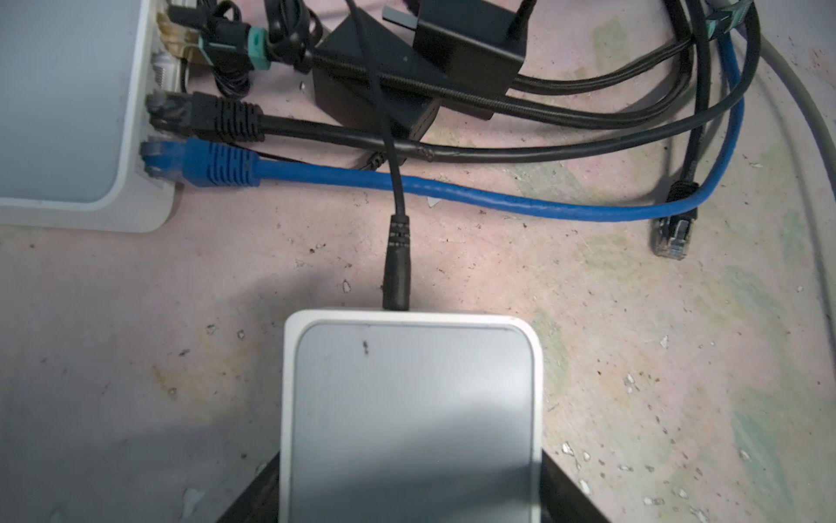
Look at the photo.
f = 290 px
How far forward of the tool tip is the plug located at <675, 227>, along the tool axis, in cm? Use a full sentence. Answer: The approach depth from the fingertips to the plug located at <675, 227> is about 8.9 cm.
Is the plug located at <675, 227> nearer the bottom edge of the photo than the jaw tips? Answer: No.
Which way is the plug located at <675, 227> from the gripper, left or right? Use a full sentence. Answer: Horizontally, the plug located at <675, 227> is offset from the gripper to the right.
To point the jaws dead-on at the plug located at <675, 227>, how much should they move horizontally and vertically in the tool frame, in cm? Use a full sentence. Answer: The in-plane displacement from the gripper axis to the plug located at <675, 227> amounts to 14.5 cm right and 4.4 cm up.
